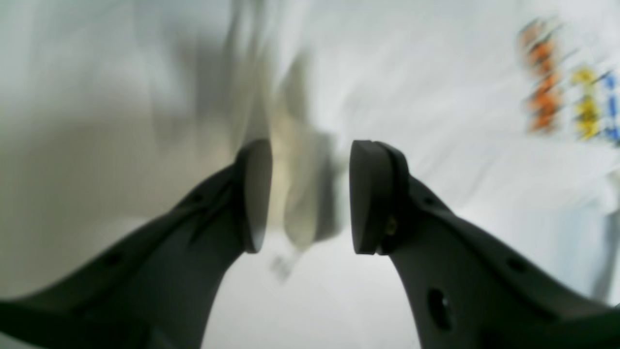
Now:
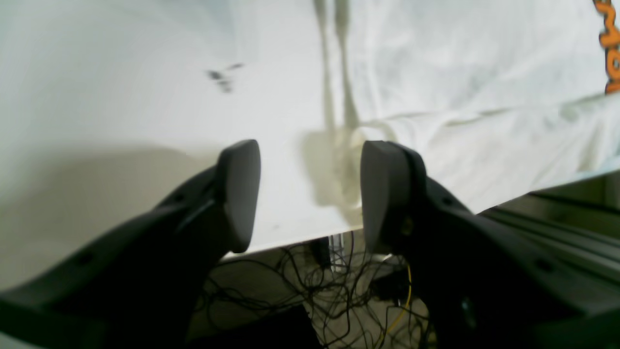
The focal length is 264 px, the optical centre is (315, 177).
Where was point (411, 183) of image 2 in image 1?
on the gripper
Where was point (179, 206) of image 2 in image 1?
on the gripper
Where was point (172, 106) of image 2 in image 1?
[231, 302]
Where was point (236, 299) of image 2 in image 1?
out of view
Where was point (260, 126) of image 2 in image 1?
[307, 324]
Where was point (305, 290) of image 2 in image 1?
out of view
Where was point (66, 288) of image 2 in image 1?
on the gripper
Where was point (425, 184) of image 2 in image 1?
on the gripper
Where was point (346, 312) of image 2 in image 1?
out of view
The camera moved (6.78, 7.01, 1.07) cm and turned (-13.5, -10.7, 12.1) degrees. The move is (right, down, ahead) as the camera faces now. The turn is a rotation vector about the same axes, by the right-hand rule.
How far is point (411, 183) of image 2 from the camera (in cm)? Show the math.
Same point in image 1: it moves with the camera, so can't triangulate
Depth by eye ≈ 8.3 cm
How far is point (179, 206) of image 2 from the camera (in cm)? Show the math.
Same point in image 1: it moves with the camera, so can't triangulate
Depth by eye ≈ 7.4 cm
